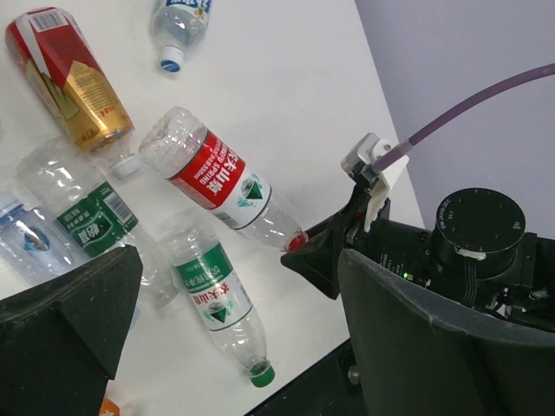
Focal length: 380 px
Point 214,340 and point 499,288: which is further from the camera? Answer: point 214,340
Is it the case that point 380,361 lies farther from the camera than point 538,117? (yes/no) Answer: no
Point 392,161 — depth (m)? Answer: 0.306
Work out how far point 525,337 is from the camera's viewpoint. [m] Answer: 0.065
Camera distance of point 73,301 (m)? Answer: 0.091
Give an estimate of the distance between point 380,361 and point 525,337. [m] Answer: 0.043
